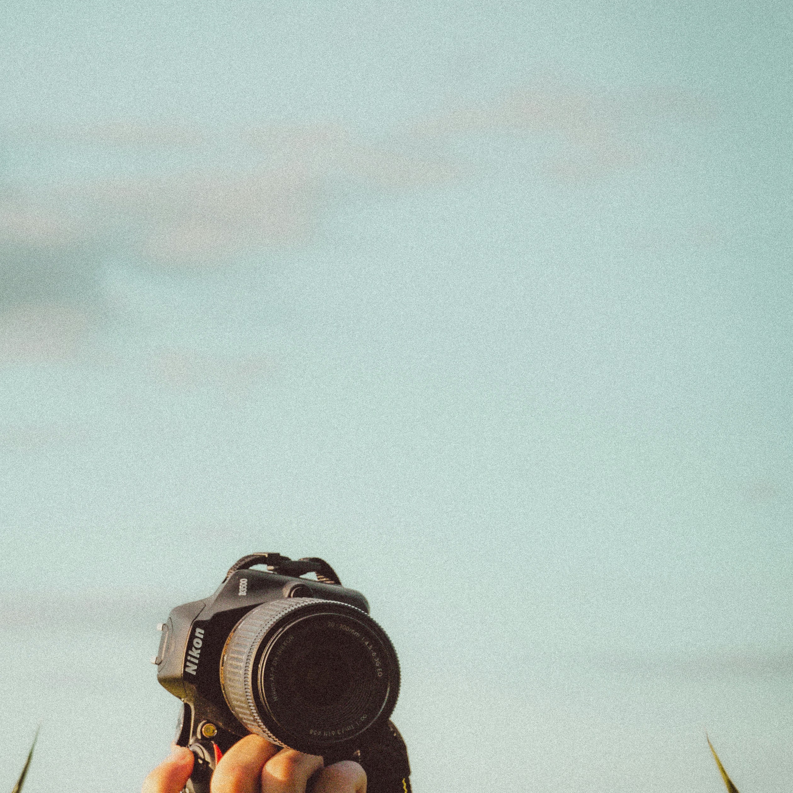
Q1. Please determine how far apart the black dslr camera located at (x=277, y=664) and the camera lens located at (x=309, y=673) are.
A1. 15 mm

Q2. width of the camera lens?
A) 67 mm
B) 36 mm
C) 127 mm
A2. A)

